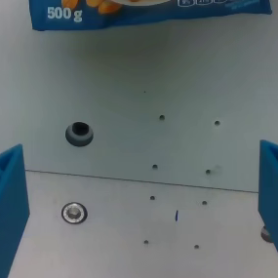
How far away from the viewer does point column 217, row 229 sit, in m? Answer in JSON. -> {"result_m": 0.418}
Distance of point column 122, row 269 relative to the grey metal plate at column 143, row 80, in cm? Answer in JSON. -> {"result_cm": 14.7}
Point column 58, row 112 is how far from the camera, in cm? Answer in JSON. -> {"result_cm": 37.8}
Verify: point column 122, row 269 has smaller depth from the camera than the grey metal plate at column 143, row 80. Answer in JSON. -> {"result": false}
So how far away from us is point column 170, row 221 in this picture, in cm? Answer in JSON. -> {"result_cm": 41.5}
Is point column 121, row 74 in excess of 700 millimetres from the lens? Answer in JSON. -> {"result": false}
